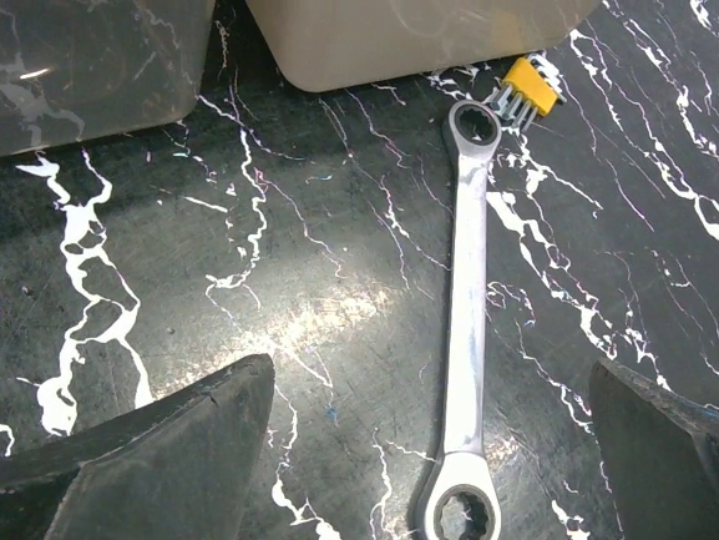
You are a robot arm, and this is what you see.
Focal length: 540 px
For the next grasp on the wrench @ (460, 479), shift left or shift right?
Right for the wrench @ (460, 479).
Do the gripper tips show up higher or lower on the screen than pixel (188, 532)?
In the frame, the gripper tips appear higher than pixel (188, 532).
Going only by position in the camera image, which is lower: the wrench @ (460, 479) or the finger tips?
In the camera image, the wrench @ (460, 479) appears lower than the finger tips.
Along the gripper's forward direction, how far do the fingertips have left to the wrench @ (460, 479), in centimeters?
Approx. 0.7 cm.
